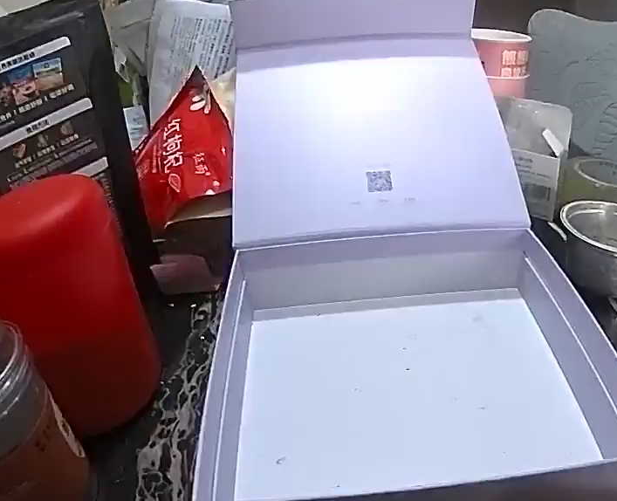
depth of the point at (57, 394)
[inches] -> 11.5 inches.
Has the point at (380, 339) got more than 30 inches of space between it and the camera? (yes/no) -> No.
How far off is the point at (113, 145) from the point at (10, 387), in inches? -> 8.8 inches.
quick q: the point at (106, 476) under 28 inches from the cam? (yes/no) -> Yes.
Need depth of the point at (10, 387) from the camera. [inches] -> 8.7 inches.
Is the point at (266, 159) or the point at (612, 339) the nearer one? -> The point at (612, 339).
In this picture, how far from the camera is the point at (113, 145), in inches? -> 15.5 inches.
